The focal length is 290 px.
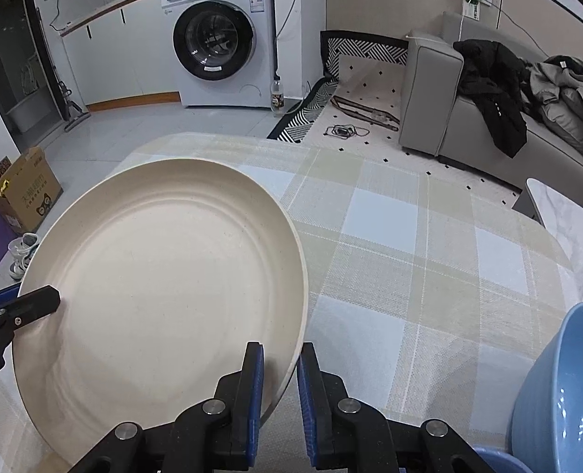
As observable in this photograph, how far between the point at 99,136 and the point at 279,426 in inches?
79.19

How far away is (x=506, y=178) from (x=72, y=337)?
1485 mm

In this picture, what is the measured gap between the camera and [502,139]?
90.5 cm

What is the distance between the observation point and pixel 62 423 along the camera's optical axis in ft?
0.312

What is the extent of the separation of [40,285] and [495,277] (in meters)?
0.395

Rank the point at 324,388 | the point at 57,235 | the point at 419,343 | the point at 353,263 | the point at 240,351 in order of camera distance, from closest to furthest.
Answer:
1. the point at 324,388
2. the point at 240,351
3. the point at 57,235
4. the point at 419,343
5. the point at 353,263

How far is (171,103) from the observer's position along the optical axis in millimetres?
1677

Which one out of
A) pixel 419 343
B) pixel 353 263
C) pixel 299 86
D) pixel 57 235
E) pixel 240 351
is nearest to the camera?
pixel 240 351

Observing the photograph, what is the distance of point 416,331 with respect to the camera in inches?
8.08

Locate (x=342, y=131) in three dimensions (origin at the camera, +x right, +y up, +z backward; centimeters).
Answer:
(24.7, 51.4, -131.0)

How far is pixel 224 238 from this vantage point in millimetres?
160

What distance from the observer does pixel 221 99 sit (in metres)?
1.494

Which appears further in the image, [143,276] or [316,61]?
[316,61]

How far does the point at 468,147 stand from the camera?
1.038 meters

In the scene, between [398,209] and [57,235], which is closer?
[57,235]

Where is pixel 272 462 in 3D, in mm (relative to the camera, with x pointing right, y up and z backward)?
(-11, -145, -143)

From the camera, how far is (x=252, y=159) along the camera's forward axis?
1.142 ft

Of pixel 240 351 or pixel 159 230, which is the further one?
pixel 159 230

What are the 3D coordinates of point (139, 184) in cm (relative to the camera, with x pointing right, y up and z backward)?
(-10.3, 3.9, -17.6)

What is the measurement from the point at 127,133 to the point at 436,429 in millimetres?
1874

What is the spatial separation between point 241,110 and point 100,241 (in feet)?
5.003

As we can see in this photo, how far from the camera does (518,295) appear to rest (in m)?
0.222

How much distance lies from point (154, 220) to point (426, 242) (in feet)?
0.793
